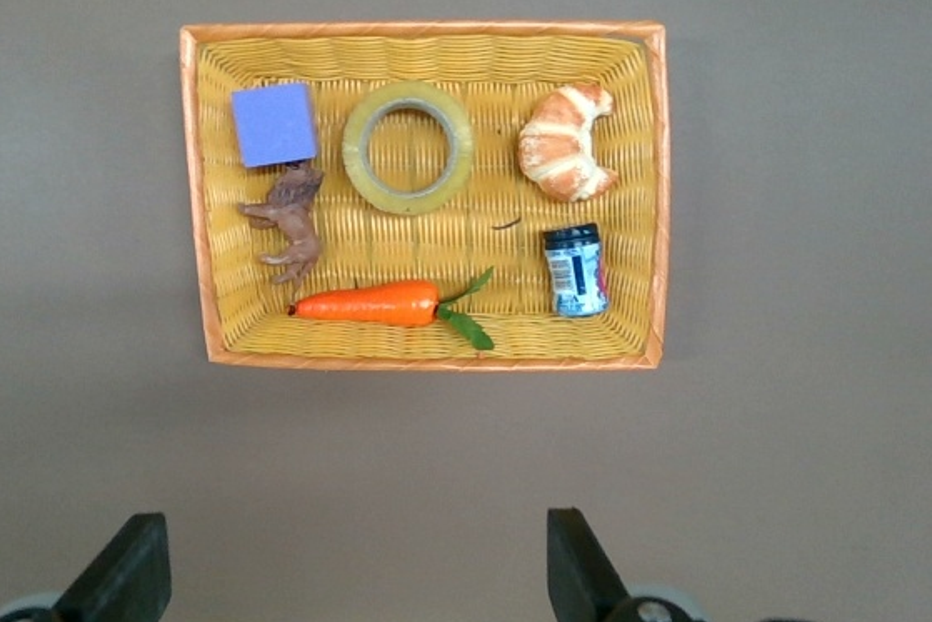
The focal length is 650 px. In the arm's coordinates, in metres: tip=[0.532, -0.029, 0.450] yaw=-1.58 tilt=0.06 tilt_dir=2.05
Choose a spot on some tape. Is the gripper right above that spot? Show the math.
Tape: pixel (419, 95)
Going straight down, the gripper lands at: (409, 286)
Gap right in the picture ≈ 0.010 m
Gap up in the picture ≈ 0.166 m
Picture right, in the arm's axes = (cos(yaw), sin(yaw)) = (cos(-1.58), sin(-1.58)) = (-0.009, -1.000)
Picture up, in the arm's axes = (-sin(yaw), cos(yaw)) = (1.000, -0.009)
Move = gap right · picture right + gap up · picture up = 0.010 · (-0.009, -1.000) + 0.166 · (1.000, -0.009) = (0.166, -0.011) m
Goal = tip + move = (0.532, -0.029) + (0.166, -0.011) = (0.698, -0.040) m
Length of the move = √(0.166² + (-0.011)²) = 0.166 m
Lined up (within 0.02 m)? 0.166 ≥ 0.02, so no
